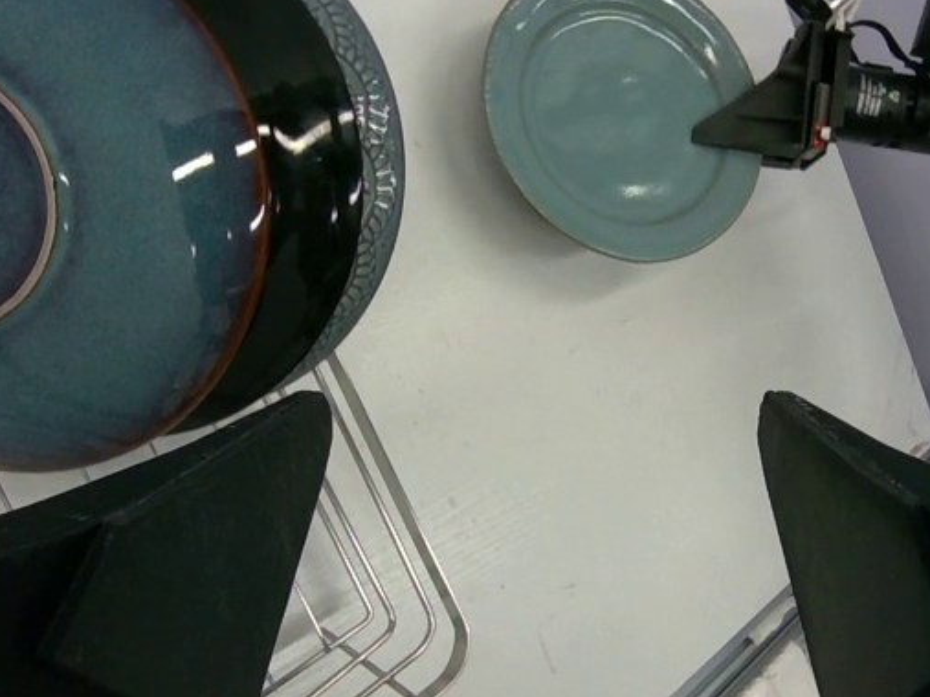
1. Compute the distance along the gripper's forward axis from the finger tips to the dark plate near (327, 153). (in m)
Around 0.132 m forward.
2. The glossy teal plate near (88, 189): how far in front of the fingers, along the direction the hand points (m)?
Still 0.090 m.
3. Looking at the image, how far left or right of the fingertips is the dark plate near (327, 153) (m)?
0.082 m left, more or less.
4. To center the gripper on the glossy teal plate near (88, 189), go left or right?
Easy: left.
